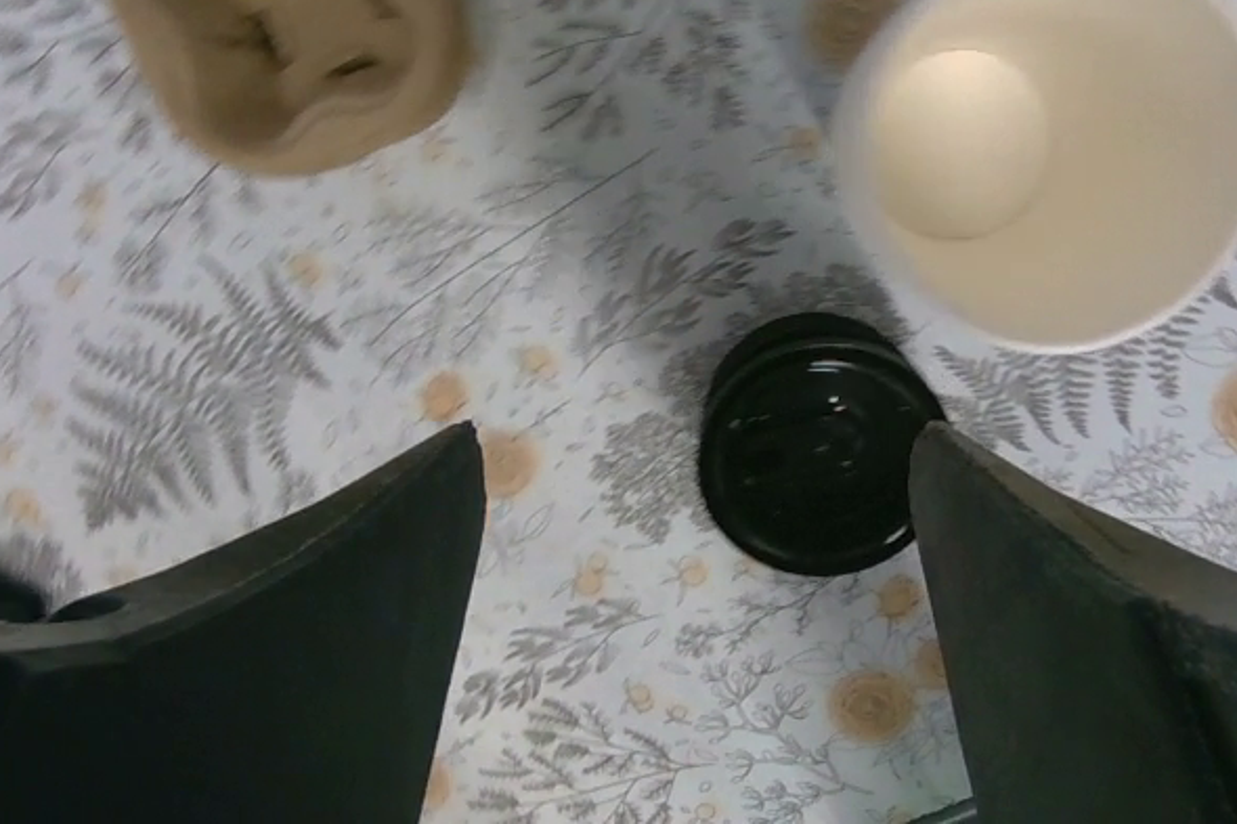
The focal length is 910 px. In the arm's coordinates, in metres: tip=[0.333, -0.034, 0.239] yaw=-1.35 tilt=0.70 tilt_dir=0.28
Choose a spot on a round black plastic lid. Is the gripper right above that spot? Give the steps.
Round black plastic lid: at (818, 403)
Spot straight below the gripper: (729, 273)
Gap right in the picture ≈ 0.033 m
Gap up in the picture ≈ -0.037 m
Picture right, in the arm's axes = (cos(yaw), sin(yaw)) = (cos(-1.35), sin(-1.35)) = (0.219, -0.976)
Picture up, in the arm's axes = (-sin(yaw), cos(yaw)) = (0.976, 0.219)
Move = gap right × picture right + gap up × picture up = 0.033 × (0.219, -0.976) + (-0.037) × (0.976, 0.219) = (-0.029, -0.040) m
New position = tip + move = (0.333, -0.034) + (-0.029, -0.040) = (0.304, -0.074) m
Length of the move = √((-0.029)² + (-0.040)²) = 0.049 m
Lined up (within 0.02 m)? 0.049 ≥ 0.02, so no
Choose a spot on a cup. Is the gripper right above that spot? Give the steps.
Cup: at (1053, 120)
Spot straight below the gripper: (729, 273)
Gap right in the picture ≈ 0.105 m
Gap up in the picture ≈ 0.058 m
Picture right, in the arm's axes = (cos(yaw), sin(yaw)) = (cos(-1.35), sin(-1.35)) = (0.219, -0.976)
Picture up, in the arm's axes = (-sin(yaw), cos(yaw)) = (0.976, 0.219)
Move = gap right × picture right + gap up × picture up = 0.105 × (0.219, -0.976) + 0.058 × (0.976, 0.219) = (0.080, -0.090) m
New position = tip + move = (0.333, -0.034) + (0.080, -0.090) = (0.413, -0.124) m
Length of the move = √(0.080² + (-0.090)²) = 0.120 m
Lined up (within 0.02 m)? 0.120 ≥ 0.02, so no
